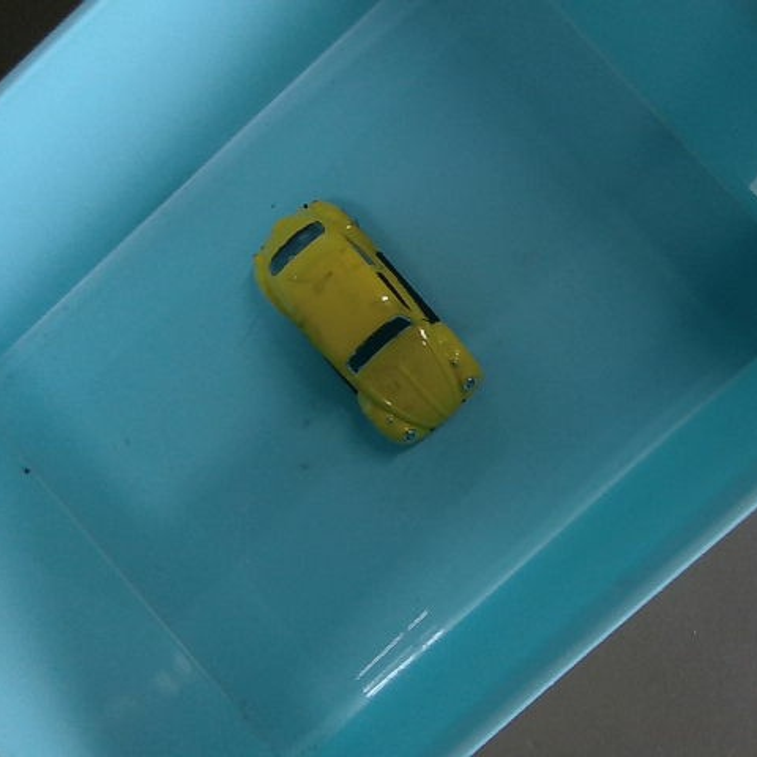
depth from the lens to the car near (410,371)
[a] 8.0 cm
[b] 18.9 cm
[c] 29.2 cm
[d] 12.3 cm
[c] 29.2 cm
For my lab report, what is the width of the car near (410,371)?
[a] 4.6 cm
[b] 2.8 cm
[a] 4.6 cm
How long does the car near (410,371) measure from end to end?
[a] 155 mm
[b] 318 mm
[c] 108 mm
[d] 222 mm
[c] 108 mm
